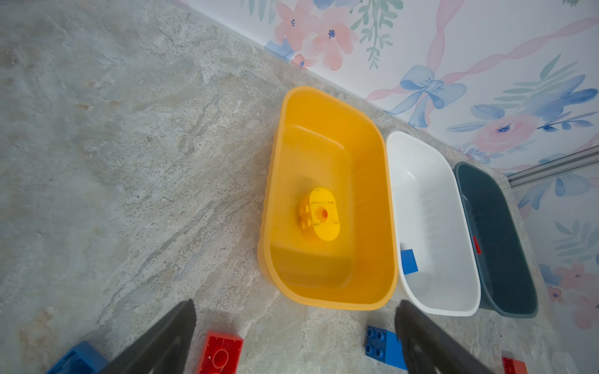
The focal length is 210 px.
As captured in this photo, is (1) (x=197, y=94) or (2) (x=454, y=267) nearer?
(1) (x=197, y=94)

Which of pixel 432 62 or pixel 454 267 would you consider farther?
pixel 432 62

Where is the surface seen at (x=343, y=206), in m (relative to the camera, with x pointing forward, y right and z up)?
(0.318, 0.074, -0.021)

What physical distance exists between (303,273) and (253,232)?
78 millimetres

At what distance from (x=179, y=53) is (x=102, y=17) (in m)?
0.085

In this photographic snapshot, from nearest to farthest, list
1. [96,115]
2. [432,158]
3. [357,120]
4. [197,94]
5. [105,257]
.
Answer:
[105,257], [96,115], [197,94], [357,120], [432,158]

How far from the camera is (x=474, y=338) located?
35.6cm

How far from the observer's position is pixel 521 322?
1.414 feet

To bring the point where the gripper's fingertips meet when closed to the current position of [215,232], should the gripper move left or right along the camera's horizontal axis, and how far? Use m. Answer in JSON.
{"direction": "left", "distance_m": 0.087}

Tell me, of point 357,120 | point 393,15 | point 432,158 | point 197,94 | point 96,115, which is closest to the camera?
point 96,115

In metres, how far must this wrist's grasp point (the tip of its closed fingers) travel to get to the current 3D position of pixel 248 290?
0.151

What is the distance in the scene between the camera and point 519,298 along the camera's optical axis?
0.368 meters

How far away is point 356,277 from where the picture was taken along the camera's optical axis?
276mm

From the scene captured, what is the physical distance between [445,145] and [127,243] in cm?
67.5

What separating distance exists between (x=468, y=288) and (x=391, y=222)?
6.66 inches

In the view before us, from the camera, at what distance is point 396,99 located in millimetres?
466

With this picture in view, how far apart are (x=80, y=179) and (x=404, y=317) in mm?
276

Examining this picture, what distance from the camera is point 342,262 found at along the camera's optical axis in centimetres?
28.5

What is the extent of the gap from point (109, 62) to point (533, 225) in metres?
1.031

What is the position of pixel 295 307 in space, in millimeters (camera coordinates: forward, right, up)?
(244, 1, -126)

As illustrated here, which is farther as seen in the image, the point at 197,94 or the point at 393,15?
the point at 393,15

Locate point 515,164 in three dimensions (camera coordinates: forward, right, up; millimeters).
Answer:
(633, 669, 77)

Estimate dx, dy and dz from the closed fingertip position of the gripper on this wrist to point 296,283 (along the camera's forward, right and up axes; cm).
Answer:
(15.4, 0.3, -5.1)

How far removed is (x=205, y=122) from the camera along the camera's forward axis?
0.268 metres

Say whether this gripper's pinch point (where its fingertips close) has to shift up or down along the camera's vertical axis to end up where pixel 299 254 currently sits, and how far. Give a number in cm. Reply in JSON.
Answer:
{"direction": "down", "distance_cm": 2.3}

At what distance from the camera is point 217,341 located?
0.187m

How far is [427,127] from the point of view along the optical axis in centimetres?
53.1
